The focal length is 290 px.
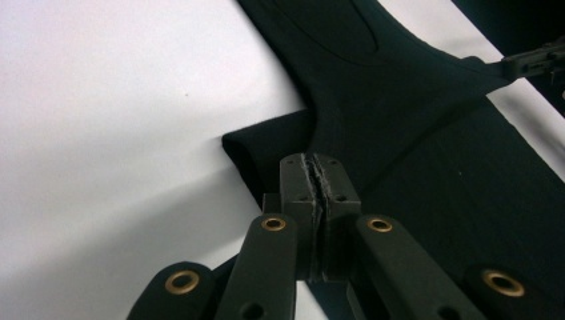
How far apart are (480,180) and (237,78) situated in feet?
0.76

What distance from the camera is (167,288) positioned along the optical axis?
0.06 meters

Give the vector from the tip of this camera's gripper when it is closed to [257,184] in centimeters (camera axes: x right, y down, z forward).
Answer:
(-2.2, 0.5, 3.2)

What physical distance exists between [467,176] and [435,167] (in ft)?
0.14

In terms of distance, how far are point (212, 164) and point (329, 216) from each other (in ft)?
0.27

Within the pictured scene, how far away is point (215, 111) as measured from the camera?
6.39 inches

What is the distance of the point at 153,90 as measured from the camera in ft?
0.49

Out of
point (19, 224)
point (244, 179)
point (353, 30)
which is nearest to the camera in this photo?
point (19, 224)

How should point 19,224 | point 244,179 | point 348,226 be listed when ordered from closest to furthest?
point 348,226 < point 19,224 < point 244,179

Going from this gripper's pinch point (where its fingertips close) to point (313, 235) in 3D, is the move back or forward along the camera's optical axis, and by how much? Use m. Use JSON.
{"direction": "back", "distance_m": 0.034}

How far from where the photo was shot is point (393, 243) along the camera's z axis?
65 mm

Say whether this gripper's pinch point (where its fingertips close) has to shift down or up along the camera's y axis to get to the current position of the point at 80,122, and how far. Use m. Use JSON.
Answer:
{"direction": "up", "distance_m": 0.024}

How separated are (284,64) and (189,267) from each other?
177 millimetres

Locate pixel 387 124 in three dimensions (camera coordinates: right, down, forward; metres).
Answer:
(0.082, -0.028, 0.227)

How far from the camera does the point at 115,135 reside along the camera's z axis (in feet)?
0.42

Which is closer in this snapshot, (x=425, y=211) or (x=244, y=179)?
(x=244, y=179)

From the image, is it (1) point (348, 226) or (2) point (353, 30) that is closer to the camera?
(1) point (348, 226)

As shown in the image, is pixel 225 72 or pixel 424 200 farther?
pixel 424 200

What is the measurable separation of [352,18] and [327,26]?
1.97 inches

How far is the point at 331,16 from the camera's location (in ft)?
0.91

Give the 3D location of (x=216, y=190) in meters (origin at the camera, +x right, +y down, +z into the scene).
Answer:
(-0.032, 0.014, 0.139)

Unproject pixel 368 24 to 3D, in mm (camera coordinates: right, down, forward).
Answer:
(91, -144, 306)

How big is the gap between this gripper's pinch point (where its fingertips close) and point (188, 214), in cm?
5.6

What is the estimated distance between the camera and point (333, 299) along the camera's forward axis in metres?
0.12

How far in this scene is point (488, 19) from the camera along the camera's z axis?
55.0 cm

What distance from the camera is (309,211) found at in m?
0.08

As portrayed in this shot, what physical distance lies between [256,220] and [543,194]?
0.36m
